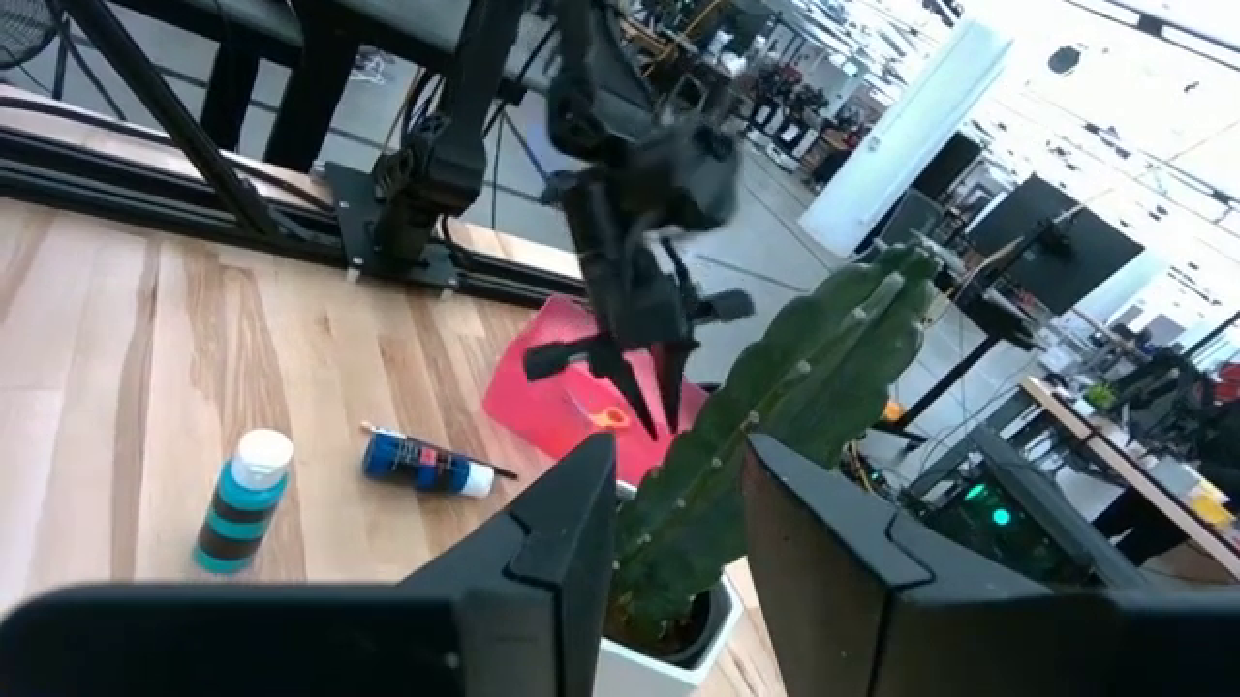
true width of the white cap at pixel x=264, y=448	26 mm
